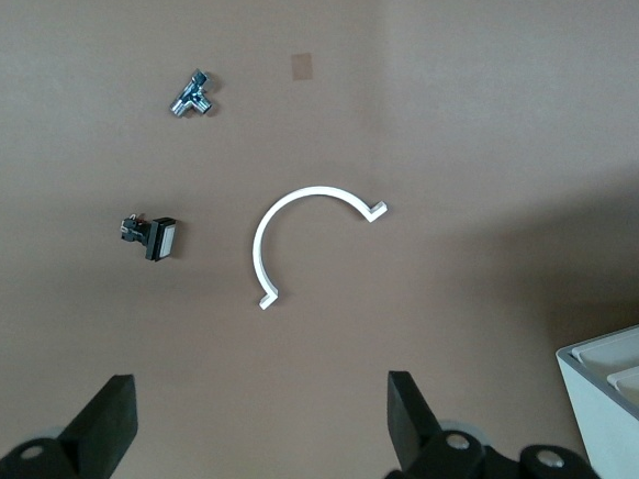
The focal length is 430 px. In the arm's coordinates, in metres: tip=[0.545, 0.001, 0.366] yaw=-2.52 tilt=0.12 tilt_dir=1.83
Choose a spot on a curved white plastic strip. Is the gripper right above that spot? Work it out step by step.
Curved white plastic strip: pixel (371, 214)
Where the gripper would land: (295, 211)
Error right in the picture ≈ 0.092 m
Error up in the picture ≈ -0.002 m
Picture right, in the arm's axes = (cos(yaw), sin(yaw)) = (cos(-2.52), sin(-2.52)) = (-0.813, -0.582)
Picture up, in the arm's axes = (-sin(yaw), cos(yaw)) = (0.582, -0.813)
Move = error right · picture right + error up · picture up = 0.092 · (-0.813, -0.582) + (-0.002) · (0.582, -0.813) = (-0.076, -0.052) m
Target = tip + move = (0.545, 0.001) + (-0.076, -0.052) = (0.469, -0.051) m
Distance to move = √((-0.076)² + (-0.052)²) = 0.092 m
Lined up (within 0.02 m)? 0.092 ≥ 0.02, so no
